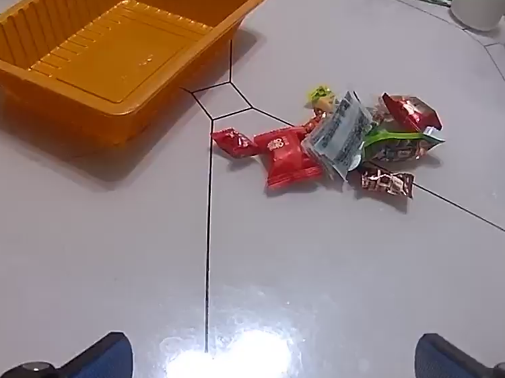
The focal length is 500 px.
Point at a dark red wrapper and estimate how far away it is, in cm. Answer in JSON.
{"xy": [408, 112], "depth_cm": 47.6}
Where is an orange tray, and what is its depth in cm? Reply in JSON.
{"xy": [97, 48], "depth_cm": 50.8}
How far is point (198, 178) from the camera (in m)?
0.425
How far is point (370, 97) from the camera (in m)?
0.533
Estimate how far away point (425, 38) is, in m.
0.642
